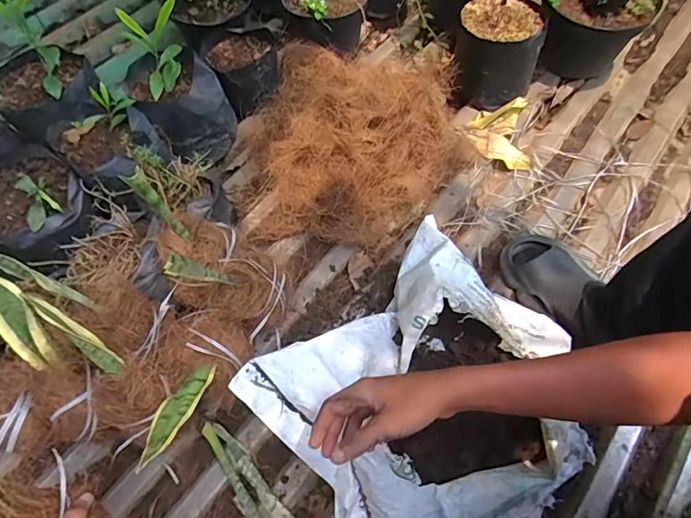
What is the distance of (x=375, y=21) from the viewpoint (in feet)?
3.192

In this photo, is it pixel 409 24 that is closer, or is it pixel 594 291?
pixel 594 291

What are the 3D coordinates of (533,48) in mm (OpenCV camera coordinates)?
(331, -371, 789)

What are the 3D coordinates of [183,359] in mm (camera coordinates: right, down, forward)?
(-206, 128, 584)

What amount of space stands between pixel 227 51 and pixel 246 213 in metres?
0.315

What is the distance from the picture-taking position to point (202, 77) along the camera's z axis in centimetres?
77.5

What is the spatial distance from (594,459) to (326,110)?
2.177 feet

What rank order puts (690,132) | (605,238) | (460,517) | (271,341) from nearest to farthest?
(460,517)
(271,341)
(605,238)
(690,132)

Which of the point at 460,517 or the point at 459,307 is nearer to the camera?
the point at 460,517

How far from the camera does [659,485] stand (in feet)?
1.980

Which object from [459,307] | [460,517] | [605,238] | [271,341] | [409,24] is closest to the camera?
[460,517]

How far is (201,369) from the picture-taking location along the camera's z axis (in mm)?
585

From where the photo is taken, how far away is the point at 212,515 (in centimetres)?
59.2

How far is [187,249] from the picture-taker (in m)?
0.628

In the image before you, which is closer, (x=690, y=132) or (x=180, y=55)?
(x=180, y=55)

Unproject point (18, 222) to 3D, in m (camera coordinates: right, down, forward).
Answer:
(-0.469, -0.052, 0.659)

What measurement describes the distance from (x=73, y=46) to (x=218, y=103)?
0.474m

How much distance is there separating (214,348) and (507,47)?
0.684 meters

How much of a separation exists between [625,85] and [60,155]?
106.6 cm

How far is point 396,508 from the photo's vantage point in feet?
1.773

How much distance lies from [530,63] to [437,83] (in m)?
0.167

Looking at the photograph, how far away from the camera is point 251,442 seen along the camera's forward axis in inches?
24.50

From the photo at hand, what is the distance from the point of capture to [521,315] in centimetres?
67.4
